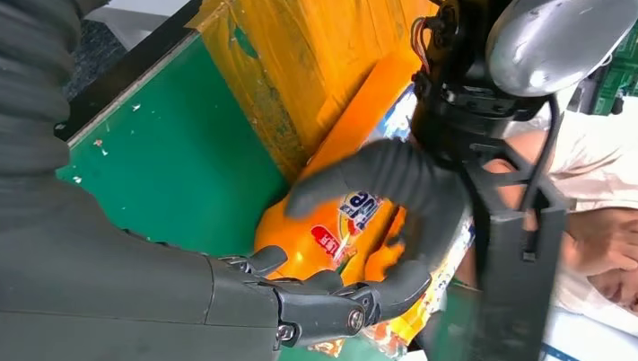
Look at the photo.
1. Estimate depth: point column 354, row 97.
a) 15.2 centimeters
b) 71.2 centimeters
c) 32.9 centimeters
c
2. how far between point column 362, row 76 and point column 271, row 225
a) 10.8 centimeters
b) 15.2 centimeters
b
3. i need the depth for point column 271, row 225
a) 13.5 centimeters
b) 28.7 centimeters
b
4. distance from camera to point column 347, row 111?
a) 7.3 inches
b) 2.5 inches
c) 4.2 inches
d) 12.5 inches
d
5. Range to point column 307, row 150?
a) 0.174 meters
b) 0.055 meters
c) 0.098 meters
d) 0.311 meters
d
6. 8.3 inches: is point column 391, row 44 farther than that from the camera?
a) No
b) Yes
b
